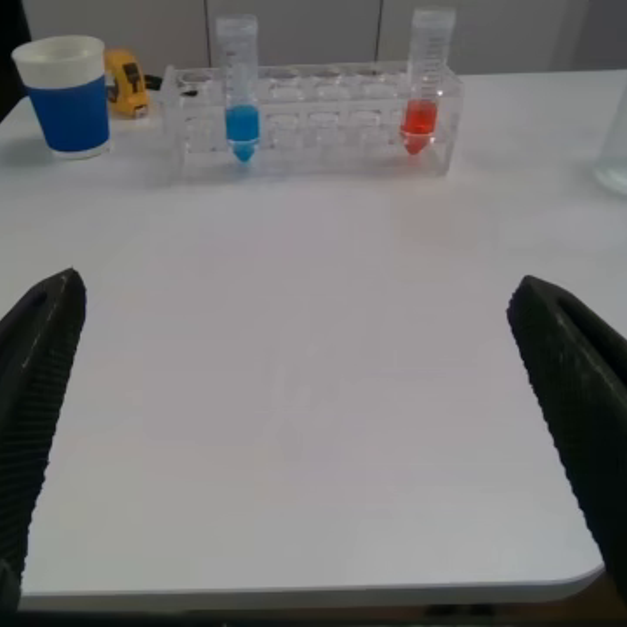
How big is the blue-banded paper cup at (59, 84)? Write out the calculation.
Physical size ≈ 10.5 cm
Edges: (57, 38), (64, 156)
Size in pixels = √((64 - 57)² + (156 - 38)²) = 118 px
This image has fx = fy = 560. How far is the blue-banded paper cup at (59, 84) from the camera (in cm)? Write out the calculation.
Distance from the camera = focal length · physical size / size in pixels = 560 · 10.5 / 118 = 49.8 cm
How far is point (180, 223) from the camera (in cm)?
42.4
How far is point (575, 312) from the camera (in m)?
0.099
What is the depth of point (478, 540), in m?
0.227
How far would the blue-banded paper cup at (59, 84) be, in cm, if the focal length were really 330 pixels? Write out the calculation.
Distance from the camera = focal length · physical size / size in pixels = 330 · 10.5 / 118 = 29.4 cm
